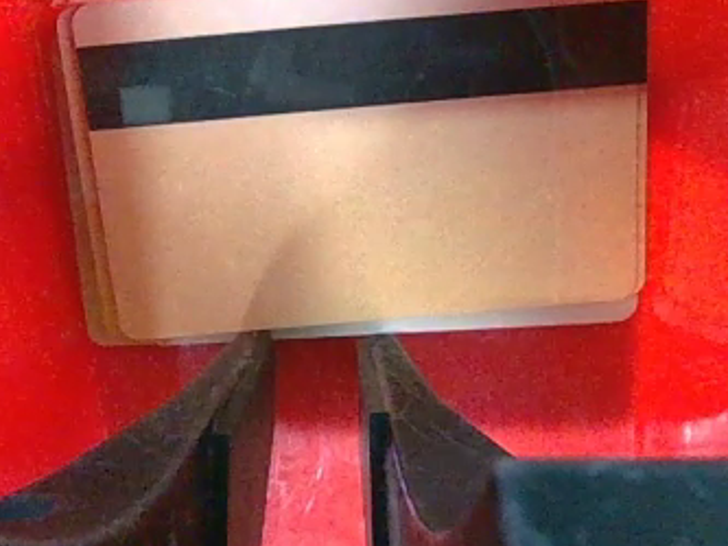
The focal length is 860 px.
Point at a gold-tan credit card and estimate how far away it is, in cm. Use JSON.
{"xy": [377, 197], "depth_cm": 13.8}
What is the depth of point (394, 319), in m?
0.145
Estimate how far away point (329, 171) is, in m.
0.136
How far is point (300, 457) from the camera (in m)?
0.161
